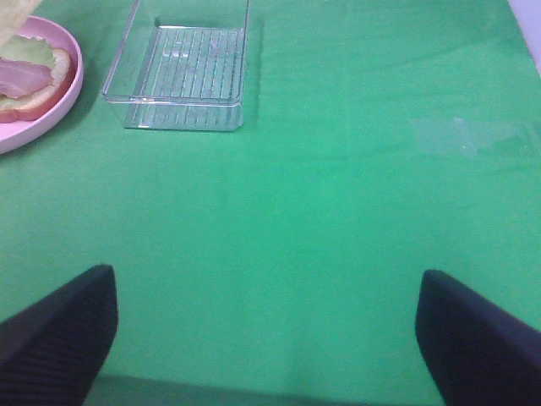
[request] How should the TCP move vertically in its camera image, up or down, to point straight at the bacon located at (23, 78)?
[reply] up
[request] Advance the TCP 20 cm along its approach direction: would it remain short of the bacon located at (23, 78)? (Y/N)
[reply] Y
[request] What left-right shift would put the TCP in line with the bread located at (29, 107) (cm)?
[reply] left 23.0 cm
[request] remaining gripper advance to the bread located at (29, 107) (cm)?
[reply] roughly 32.2 cm
